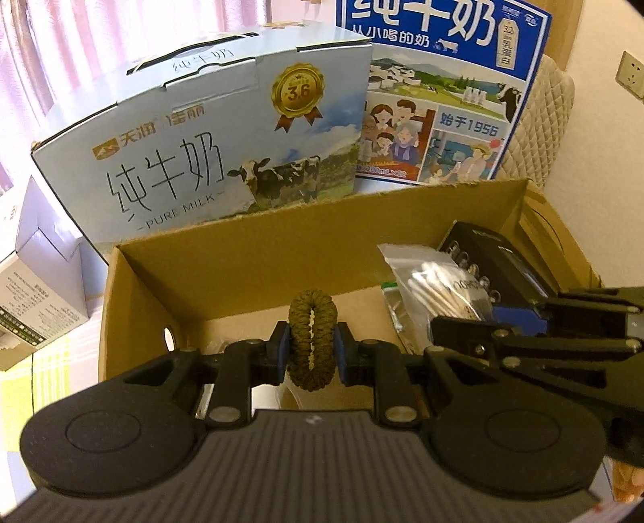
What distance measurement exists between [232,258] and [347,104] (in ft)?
0.54

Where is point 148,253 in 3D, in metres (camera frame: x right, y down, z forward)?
(-0.106, -0.002, 0.172)

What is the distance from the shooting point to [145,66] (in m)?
0.17

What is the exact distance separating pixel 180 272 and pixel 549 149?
800 millimetres

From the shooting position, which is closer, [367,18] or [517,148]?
[367,18]

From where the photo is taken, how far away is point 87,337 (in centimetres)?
24.9

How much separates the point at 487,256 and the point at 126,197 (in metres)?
0.27

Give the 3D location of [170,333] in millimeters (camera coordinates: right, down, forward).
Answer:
(-121, 64, 226)

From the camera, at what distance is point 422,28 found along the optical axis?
0.702 feet

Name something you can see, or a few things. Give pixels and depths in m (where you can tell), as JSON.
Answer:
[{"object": "open brown corrugated cardboard box", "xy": [250, 258], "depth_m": 0.205}, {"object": "olive-green braided cord bracelet", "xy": [312, 338]}]

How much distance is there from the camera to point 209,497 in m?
0.04

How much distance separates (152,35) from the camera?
2.334ft

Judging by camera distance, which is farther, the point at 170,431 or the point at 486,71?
the point at 486,71

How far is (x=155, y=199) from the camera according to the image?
0.21 metres

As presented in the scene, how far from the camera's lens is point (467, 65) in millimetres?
233

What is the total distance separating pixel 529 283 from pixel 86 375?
0.41 metres

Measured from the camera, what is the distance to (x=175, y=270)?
0.19m

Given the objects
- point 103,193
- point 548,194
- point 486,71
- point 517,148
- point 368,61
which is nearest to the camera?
point 103,193
